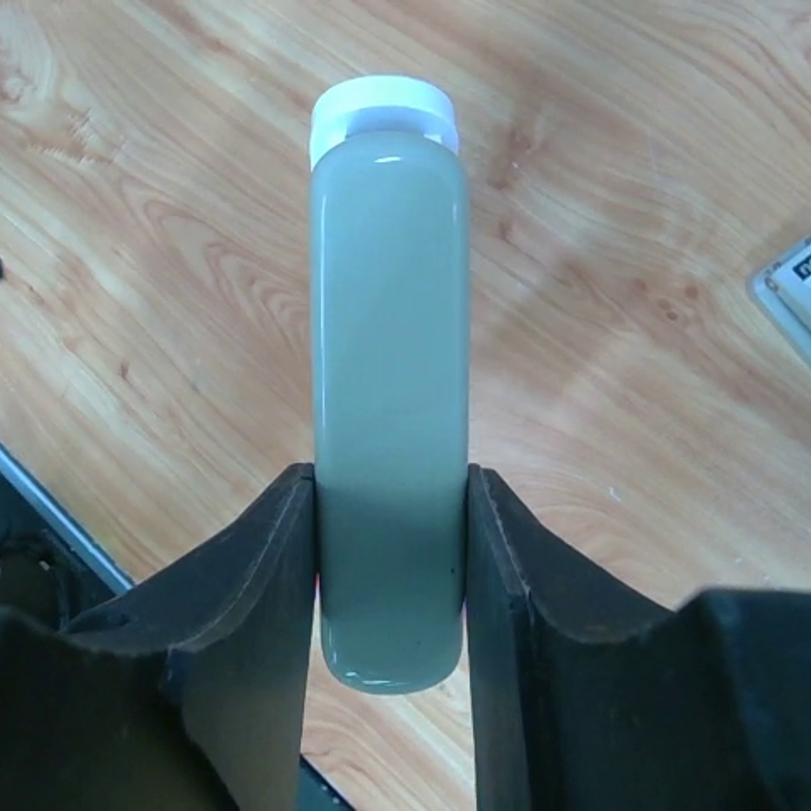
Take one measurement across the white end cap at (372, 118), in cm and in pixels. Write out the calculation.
Real size ≈ 2.8 cm
Endpoints: (311, 125), (454, 110)
Size in the image = √((454 − 311)² + (125 − 110)²) = 144 px
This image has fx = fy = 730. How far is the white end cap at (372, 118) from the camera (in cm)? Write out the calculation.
Depth = focal length × real size / size in the image = 730 × 2.8 / 144 = 14.2 cm
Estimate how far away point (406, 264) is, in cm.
12.3
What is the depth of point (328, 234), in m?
0.123
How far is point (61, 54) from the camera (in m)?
0.380
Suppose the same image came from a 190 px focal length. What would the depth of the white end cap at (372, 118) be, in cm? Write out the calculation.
Depth = focal length × real size / size in the image = 190 × 2.8 / 144 = 3.7 cm
